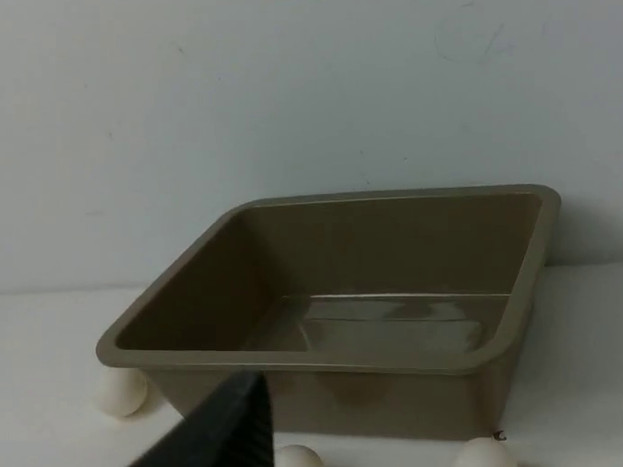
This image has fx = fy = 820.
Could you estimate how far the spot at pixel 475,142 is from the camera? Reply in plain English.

The depth of the spot at pixel 475,142 is 67.5 centimetres.

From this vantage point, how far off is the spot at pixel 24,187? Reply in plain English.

The spot at pixel 24,187 lies at roughly 87.5 centimetres from the camera.

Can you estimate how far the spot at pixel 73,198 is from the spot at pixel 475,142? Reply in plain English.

From the spot at pixel 475,142 to the spot at pixel 73,198 it is 41.7 centimetres.

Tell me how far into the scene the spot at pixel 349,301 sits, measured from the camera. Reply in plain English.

From where the picture was taken, the spot at pixel 349,301 is about 73.3 centimetres away.

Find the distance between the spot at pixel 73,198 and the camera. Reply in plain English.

The distance from the camera to the spot at pixel 73,198 is 86.1 centimetres.

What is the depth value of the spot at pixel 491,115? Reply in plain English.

The camera sees the spot at pixel 491,115 at a depth of 65.8 centimetres.

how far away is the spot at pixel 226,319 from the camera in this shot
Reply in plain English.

The image puts the spot at pixel 226,319 at a depth of 71.1 centimetres.

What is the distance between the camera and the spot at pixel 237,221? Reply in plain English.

Measured from the camera, the spot at pixel 237,221 is 74.6 centimetres away.

